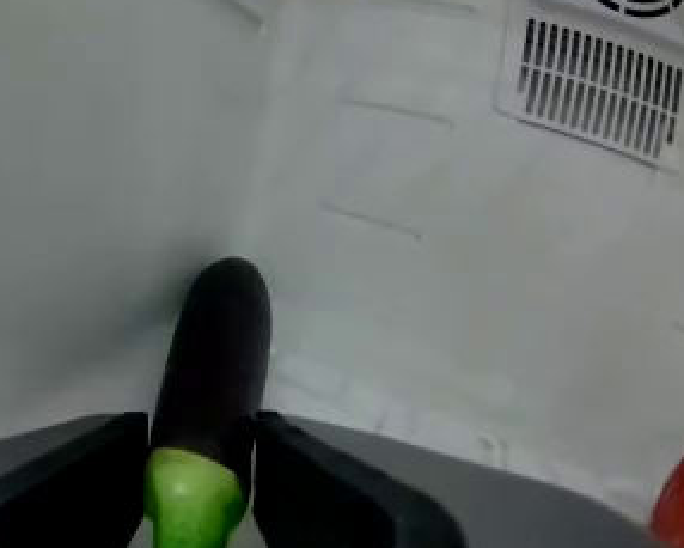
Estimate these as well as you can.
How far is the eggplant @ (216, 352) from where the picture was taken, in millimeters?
Approximately 109 mm.

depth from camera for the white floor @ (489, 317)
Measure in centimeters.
Somewhere near 20.2 cm.

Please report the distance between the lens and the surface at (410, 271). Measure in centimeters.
20.5 cm from the camera.

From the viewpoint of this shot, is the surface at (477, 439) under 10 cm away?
no

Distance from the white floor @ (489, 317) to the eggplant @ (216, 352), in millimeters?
approx 149 mm

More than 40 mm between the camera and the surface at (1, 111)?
yes

